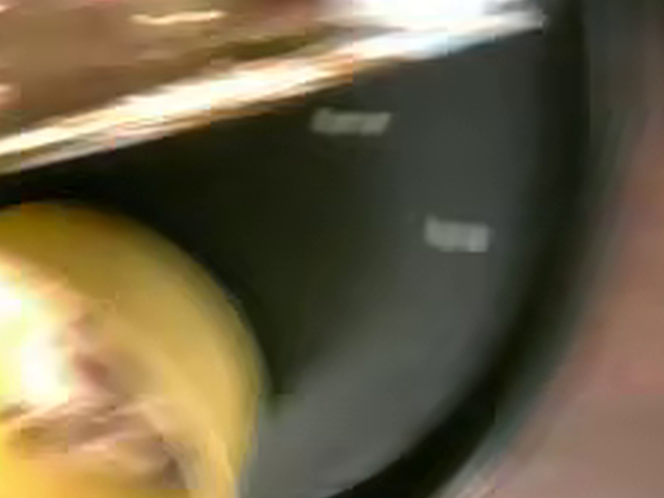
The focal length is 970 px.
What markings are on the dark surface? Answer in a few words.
two small pale marks

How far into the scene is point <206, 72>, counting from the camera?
0.188 meters

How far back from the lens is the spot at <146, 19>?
0.183 meters

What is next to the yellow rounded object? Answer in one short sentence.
A dark, curved surface is next to the yellow rounded object.

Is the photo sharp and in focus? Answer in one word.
No

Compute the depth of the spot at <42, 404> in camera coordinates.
0.271 meters

